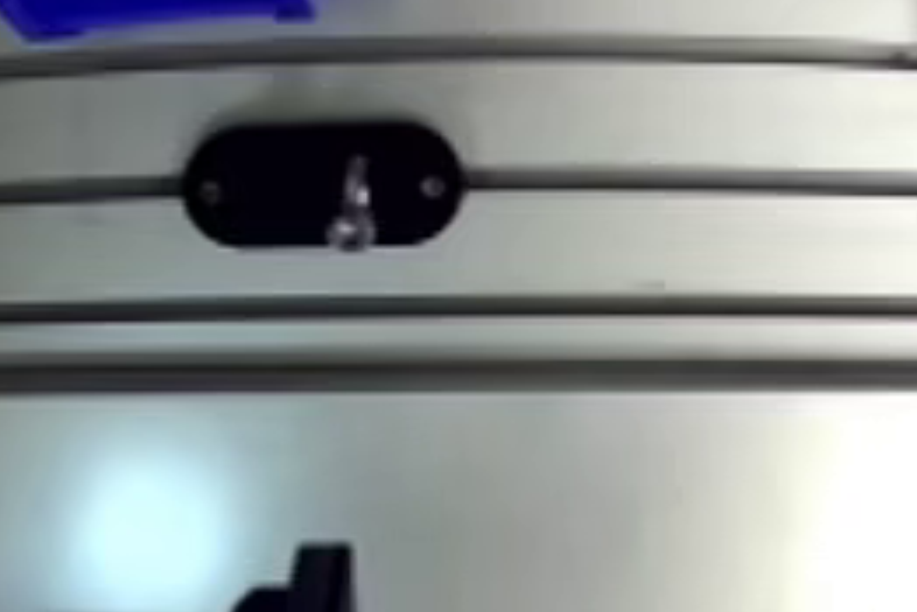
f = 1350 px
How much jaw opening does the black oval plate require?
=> 0.047 metres
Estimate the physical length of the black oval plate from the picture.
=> 0.106 metres
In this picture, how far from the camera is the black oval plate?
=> 0.482 metres
